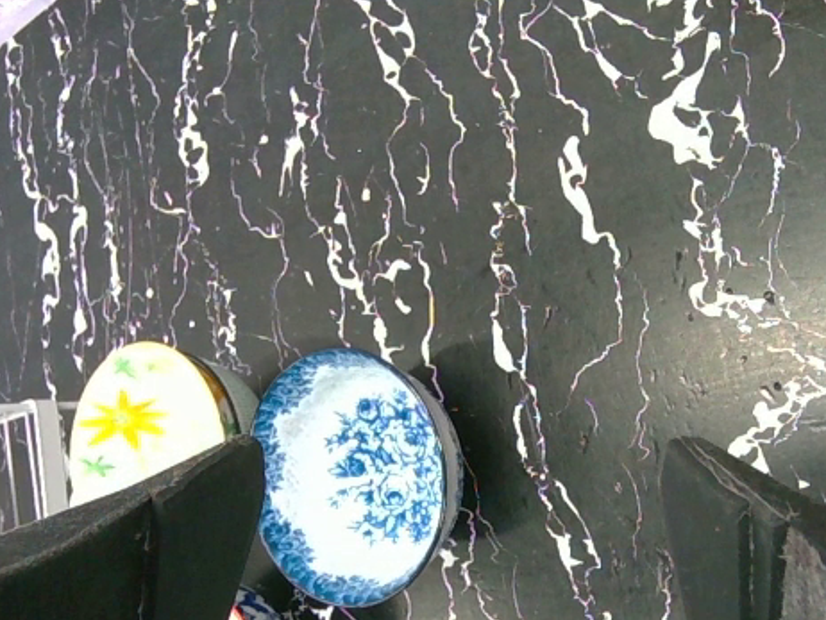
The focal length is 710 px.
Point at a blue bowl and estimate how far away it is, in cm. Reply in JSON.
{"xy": [362, 447], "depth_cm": 36.8}
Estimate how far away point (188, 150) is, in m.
0.456
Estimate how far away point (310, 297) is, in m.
0.403
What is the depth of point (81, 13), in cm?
51.8
